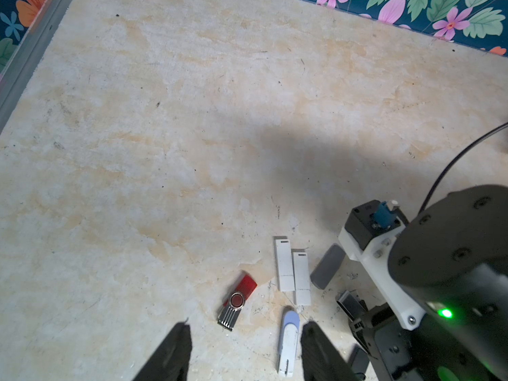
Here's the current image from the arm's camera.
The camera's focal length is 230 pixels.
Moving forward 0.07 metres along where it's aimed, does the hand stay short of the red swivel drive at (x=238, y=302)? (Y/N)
Y
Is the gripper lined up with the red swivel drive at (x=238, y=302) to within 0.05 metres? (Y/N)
N
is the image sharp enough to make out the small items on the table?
Yes, the small items are reasonably sharp, though fine details are limited by the low resolution.
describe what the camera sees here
A dark gripper hovers over a beige mottled surface with several small USB-stick-like items in red, white and grey, with part of a robot arm with a green light at the right and floral material at the top corners.
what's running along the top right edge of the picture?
dark floral-patterned material
